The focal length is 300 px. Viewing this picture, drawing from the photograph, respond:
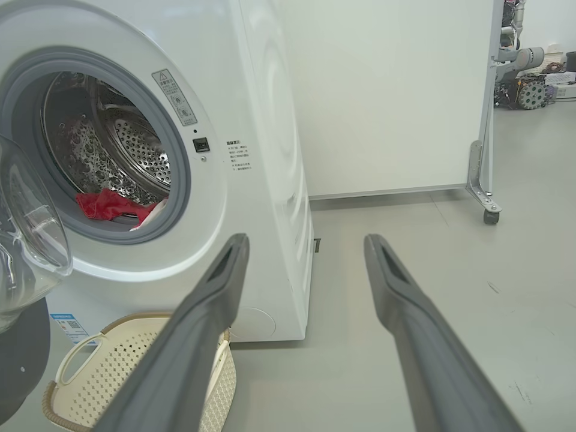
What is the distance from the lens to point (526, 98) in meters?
1.904

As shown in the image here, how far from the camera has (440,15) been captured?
75.6 cm

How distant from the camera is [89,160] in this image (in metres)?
0.613

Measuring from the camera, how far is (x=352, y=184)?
1028 mm

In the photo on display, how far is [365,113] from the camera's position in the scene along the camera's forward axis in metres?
0.902

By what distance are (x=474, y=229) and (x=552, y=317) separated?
1.173ft

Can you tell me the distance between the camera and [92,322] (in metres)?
0.632

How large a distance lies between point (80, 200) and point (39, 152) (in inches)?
3.95

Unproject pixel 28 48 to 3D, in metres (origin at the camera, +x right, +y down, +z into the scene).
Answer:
(-0.348, -0.224, 0.398)

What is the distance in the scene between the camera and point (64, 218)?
52.1 centimetres

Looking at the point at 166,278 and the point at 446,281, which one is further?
the point at 446,281

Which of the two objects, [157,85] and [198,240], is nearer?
[157,85]

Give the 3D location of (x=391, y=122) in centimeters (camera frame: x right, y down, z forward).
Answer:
(31.7, -28.6, 90.9)

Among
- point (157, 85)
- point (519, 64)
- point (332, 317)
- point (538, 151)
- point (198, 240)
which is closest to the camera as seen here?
point (157, 85)

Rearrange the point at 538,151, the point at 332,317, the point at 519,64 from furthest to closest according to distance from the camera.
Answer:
the point at 519,64
the point at 538,151
the point at 332,317

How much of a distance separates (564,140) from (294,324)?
165.8cm

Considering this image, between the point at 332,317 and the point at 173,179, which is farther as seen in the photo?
the point at 332,317

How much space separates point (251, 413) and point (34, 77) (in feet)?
2.079

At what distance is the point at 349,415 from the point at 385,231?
0.598 meters

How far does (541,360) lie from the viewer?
0.490 metres

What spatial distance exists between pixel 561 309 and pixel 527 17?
8.252 ft

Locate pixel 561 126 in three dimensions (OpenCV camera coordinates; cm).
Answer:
(150.5, -49.3, 155.3)

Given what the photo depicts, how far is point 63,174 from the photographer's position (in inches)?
21.71
